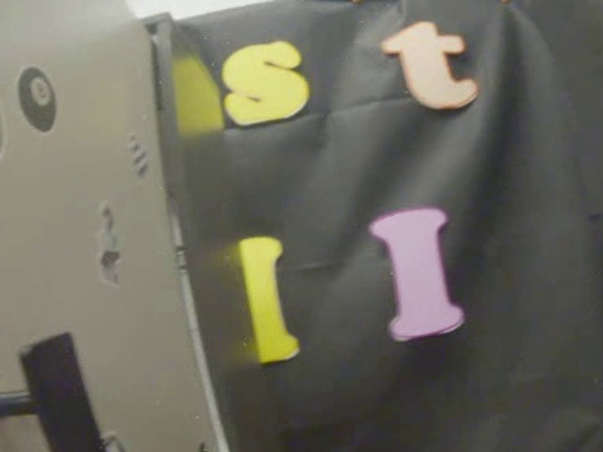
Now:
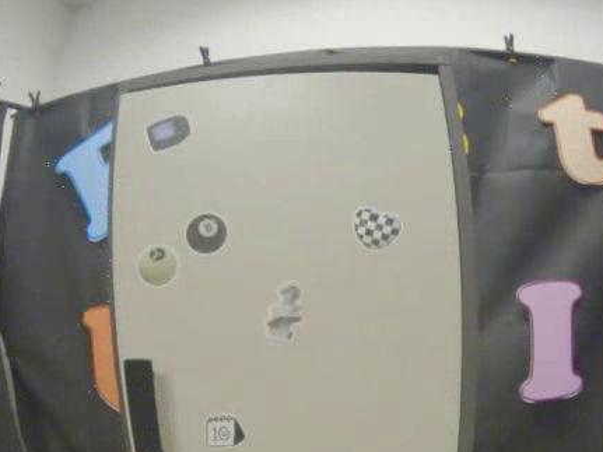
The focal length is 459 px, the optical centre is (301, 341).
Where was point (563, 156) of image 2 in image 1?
[411, 83]
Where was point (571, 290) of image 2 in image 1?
[433, 217]
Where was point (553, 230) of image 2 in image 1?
[409, 159]
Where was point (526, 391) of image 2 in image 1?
[397, 328]
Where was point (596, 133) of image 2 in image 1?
[452, 57]
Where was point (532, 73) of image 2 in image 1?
[379, 9]
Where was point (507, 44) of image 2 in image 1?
out of view
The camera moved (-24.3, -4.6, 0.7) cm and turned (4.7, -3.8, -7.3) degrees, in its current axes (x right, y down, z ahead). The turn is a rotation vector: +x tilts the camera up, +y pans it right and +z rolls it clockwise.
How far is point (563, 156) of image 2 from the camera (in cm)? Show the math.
Same point in image 1: (411, 83)
Lens distortion: too large to triangulate
Estimated depth ≈ 90.7 cm
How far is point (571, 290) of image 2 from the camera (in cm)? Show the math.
Same point in image 1: (433, 217)
Lens distortion: too large to triangulate
Estimated depth ≈ 93.8 cm
